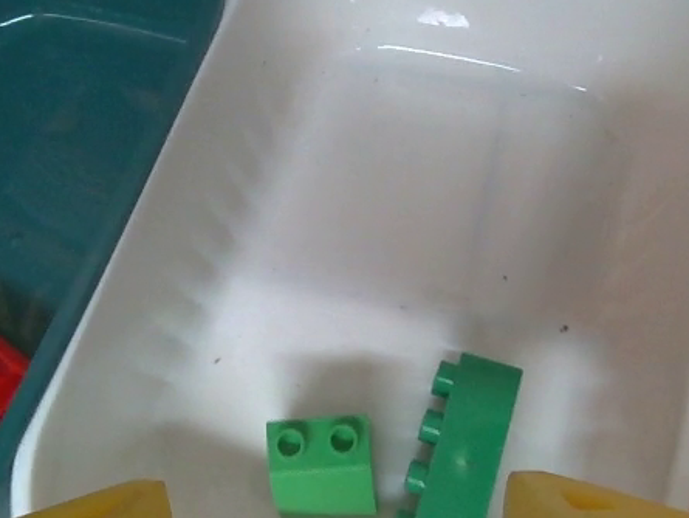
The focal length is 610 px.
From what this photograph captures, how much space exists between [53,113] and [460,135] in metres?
0.178

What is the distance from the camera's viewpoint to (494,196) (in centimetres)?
23.7

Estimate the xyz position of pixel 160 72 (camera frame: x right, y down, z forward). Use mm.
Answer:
(-81, -82, 268)

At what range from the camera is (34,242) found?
249 mm

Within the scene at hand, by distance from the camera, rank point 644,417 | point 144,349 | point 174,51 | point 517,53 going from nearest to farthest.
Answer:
point 644,417
point 144,349
point 517,53
point 174,51

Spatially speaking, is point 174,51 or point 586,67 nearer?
point 586,67

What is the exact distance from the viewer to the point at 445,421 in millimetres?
180

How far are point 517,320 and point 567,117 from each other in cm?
8.3

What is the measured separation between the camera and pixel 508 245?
23.0cm

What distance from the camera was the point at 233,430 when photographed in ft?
0.706

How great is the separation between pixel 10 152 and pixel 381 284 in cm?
17.5

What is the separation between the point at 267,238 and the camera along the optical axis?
9.42 inches

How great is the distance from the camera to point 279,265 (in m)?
0.235

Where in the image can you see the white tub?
(291, 137)

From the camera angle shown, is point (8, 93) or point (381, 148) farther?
point (8, 93)

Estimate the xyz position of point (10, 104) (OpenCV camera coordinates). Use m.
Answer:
(-0.152, -0.070, 0.273)

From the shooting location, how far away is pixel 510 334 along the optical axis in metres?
0.219

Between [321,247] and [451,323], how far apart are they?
0.187 feet
